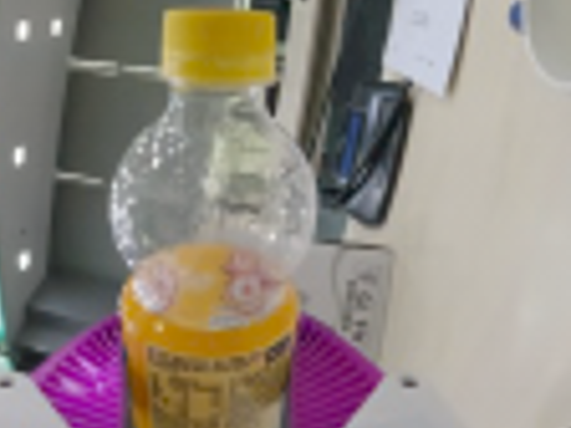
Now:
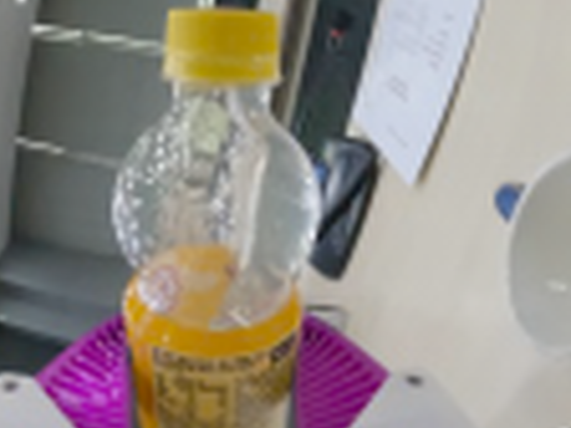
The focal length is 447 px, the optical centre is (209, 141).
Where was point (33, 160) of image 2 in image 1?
[71, 192]
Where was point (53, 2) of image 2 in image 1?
[88, 36]
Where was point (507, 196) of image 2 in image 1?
[517, 10]
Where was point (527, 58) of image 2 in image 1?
out of view
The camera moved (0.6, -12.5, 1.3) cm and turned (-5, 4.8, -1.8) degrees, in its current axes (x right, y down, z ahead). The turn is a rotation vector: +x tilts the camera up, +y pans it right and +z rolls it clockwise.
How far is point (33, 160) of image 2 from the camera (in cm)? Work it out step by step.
Same point in image 1: (71, 192)
Lens distortion: too large to triangulate
Estimated depth ≈ 531.9 cm
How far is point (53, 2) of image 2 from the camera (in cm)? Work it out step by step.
Same point in image 1: (88, 36)
Lens distortion: too large to triangulate
Estimated depth ≈ 498.3 cm
